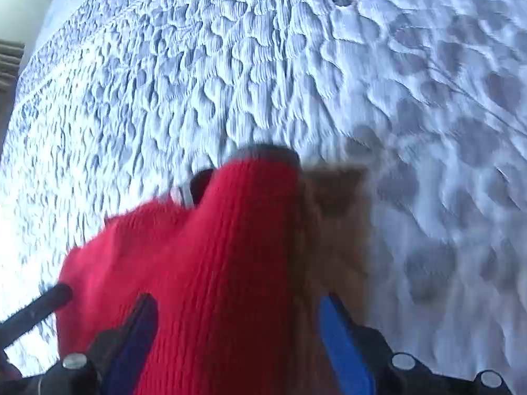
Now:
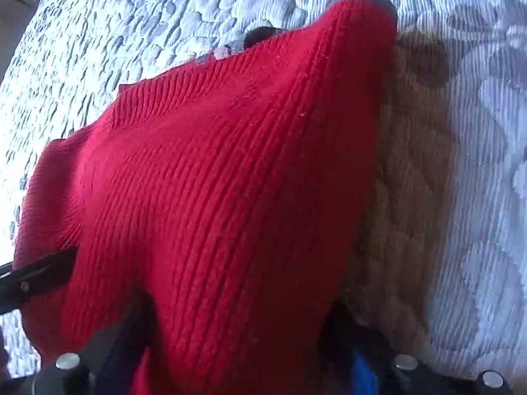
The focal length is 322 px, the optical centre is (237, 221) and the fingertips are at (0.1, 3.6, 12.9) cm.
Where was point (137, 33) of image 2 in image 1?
[109, 154]
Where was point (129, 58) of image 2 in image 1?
[107, 181]
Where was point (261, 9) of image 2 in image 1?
[200, 141]
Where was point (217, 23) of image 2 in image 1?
[170, 154]
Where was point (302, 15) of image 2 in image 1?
[233, 148]
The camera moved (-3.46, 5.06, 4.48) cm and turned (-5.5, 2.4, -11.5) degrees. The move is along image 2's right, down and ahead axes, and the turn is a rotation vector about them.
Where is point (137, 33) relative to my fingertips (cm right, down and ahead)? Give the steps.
In image 1: (109, 154)
Lens distortion: too large to triangulate
Depth ≈ 25.5 cm
Right of the camera ≈ -9.4 cm
Down from the camera ≈ -17.7 cm
From the fingertips = (right, down, depth) - fingertips = (-9.4, -17.7, 25.5) - (0.1, 3.6, 12.9) = (-9.5, -21.3, 12.6) cm
If I closed now, would that point be between the fingertips? no
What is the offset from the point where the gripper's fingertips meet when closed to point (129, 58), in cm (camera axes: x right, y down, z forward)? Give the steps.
In image 1: (107, 181)
Lens distortion: too large to triangulate
Depth ≈ 25.3 cm
Right of the camera ≈ -9.9 cm
Down from the camera ≈ -14.8 cm
From the fingertips = (right, down, depth) - fingertips = (-9.9, -14.8, 25.3) - (0.1, 3.6, 12.9) = (-10.0, -18.4, 12.4) cm
If I closed now, would that point be between the fingertips? no
